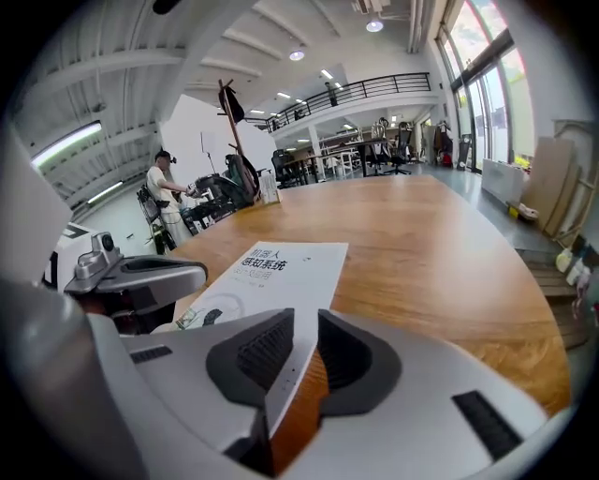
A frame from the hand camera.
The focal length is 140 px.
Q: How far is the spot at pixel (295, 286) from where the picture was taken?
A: 17.5 cm
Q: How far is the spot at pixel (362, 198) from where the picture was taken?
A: 40.7 cm
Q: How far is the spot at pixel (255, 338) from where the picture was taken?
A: 6.2 cm
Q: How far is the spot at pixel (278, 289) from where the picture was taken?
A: 17.7 cm
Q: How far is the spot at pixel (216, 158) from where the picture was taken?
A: 269.4 cm
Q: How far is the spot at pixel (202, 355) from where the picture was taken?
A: 3.9 cm
